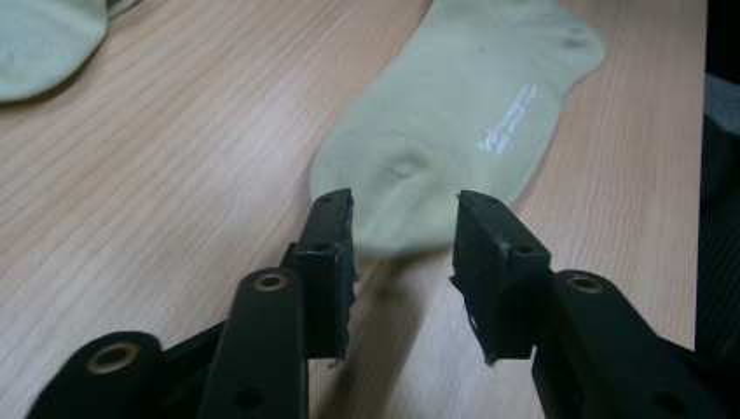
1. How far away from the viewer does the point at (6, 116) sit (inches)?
It's roughly 4.9 in from the lens.
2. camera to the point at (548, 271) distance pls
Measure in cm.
7.0 cm, roughly.
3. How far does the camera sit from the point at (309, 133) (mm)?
It's 144 mm away.
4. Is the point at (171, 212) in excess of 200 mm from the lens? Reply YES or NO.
NO
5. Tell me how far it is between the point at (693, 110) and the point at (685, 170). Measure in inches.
Around 1.8 in, point to point.
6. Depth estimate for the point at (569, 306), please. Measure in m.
The camera is 0.062 m from the point at (569, 306).
